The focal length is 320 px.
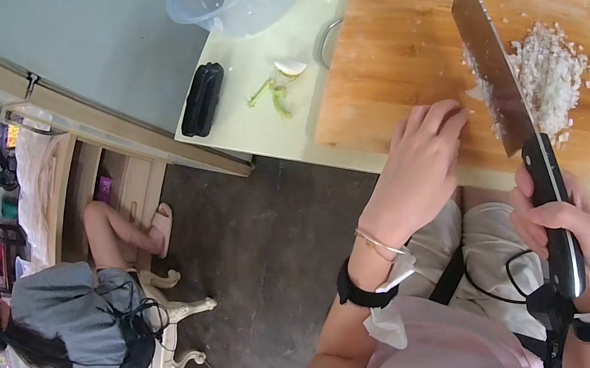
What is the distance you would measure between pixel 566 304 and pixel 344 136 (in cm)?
29.2

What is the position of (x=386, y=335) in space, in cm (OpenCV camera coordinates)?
(7.9, 14.7, 27.0)

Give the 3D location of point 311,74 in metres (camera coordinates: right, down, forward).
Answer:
(0.017, -0.142, 0.396)

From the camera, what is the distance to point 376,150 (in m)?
0.337

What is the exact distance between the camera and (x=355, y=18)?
362 mm

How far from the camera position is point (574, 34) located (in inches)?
9.27

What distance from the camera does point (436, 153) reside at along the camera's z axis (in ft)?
0.794

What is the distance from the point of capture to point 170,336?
105.0cm

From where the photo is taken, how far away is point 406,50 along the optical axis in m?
0.329

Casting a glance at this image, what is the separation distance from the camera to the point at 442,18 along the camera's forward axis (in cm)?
31.2

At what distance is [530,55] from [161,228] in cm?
155.1

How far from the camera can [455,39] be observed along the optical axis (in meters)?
0.303

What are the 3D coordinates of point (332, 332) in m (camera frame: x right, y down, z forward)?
(0.032, 0.157, 0.308)

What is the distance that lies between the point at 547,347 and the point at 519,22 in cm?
48.7

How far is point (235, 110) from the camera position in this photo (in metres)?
0.440
